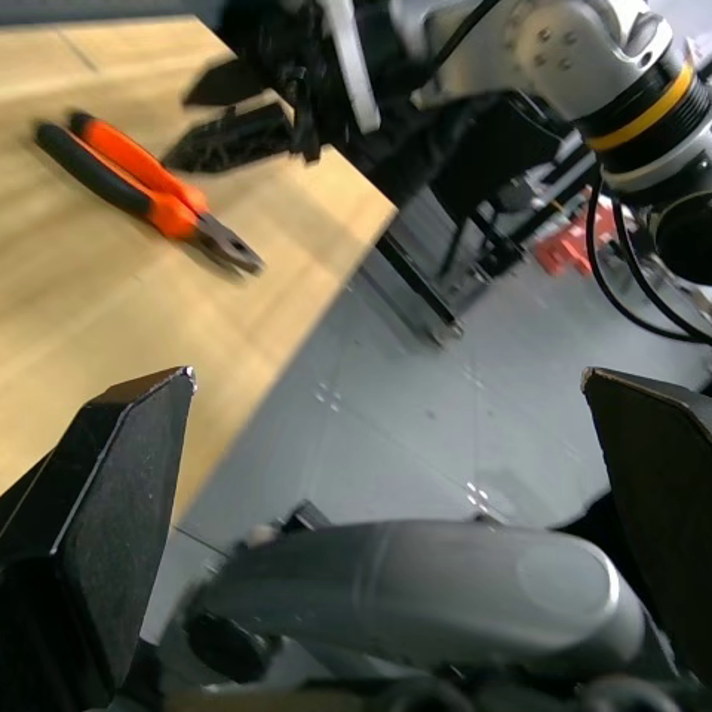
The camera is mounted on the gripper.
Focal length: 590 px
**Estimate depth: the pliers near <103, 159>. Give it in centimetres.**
37.0 cm from the camera.

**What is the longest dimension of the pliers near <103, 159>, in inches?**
About 5.7 in.

